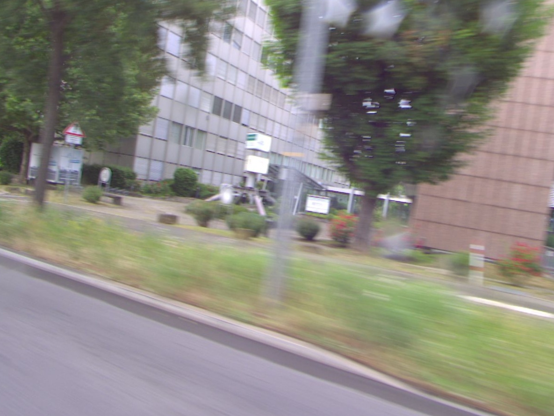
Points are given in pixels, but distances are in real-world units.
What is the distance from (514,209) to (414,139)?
10.6 m

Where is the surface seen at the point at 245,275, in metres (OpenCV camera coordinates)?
(-0.45, 0.95, 6.84)

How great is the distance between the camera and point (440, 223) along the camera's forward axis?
21822 mm

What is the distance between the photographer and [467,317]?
18.4 ft

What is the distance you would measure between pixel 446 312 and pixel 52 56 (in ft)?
33.7

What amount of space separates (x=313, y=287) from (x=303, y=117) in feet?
6.80

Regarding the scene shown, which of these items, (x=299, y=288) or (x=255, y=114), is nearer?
(x=299, y=288)

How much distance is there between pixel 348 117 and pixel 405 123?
8.70 feet

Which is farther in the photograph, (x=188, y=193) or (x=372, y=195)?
(x=188, y=193)

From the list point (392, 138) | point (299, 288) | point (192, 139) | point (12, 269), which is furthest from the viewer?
point (192, 139)

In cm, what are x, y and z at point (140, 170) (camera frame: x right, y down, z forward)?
(-1057, -281, 3719)

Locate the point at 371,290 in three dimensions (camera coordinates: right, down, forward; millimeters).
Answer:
(1186, 996, 5677)

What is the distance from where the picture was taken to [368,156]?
16.8 m

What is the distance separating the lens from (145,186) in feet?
115

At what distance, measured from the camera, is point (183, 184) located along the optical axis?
3542cm

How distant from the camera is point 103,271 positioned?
7.47m

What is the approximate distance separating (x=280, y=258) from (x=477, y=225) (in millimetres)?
18165

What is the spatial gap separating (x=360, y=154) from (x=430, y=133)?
2.20m

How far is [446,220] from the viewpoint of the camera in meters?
21.7

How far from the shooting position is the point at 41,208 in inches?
441

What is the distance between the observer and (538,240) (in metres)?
20.5

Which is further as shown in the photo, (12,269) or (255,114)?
(255,114)

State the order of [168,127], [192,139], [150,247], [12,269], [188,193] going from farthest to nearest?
[192,139] > [168,127] > [188,193] > [150,247] > [12,269]
